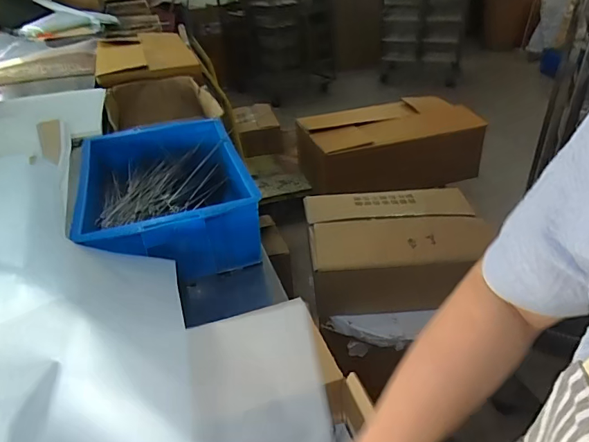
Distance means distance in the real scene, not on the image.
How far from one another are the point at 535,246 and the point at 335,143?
3.598 feet

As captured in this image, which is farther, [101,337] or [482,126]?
[482,126]

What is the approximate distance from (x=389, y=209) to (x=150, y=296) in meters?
0.59

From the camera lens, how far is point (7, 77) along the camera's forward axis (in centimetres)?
151.8

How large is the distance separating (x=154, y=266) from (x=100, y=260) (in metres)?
0.08

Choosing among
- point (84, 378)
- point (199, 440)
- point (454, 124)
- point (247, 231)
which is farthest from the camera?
point (454, 124)

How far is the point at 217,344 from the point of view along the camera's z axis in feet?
1.65

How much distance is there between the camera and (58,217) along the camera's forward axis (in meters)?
0.71

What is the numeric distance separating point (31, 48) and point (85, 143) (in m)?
1.25

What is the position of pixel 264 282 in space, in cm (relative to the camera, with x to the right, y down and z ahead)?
(-5.4, 11.3, 80.5)

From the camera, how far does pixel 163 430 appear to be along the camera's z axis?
0.41 metres

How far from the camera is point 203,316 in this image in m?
0.75

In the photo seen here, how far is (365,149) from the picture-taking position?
1376 mm

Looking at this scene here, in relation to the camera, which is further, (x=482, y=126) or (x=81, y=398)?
(x=482, y=126)

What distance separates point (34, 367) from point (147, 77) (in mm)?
1108

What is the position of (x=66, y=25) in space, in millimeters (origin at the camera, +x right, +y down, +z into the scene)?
(-1083, -932, 2096)

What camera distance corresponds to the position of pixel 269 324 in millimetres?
520

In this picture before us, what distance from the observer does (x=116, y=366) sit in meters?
0.46

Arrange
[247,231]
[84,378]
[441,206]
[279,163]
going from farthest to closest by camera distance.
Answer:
1. [279,163]
2. [441,206]
3. [247,231]
4. [84,378]

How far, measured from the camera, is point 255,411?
42.7 centimetres

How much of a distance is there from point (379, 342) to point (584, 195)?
0.70m

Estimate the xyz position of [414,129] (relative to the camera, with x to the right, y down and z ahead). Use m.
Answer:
(0.391, -0.297, 1.413)

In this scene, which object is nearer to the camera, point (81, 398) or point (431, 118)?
point (81, 398)
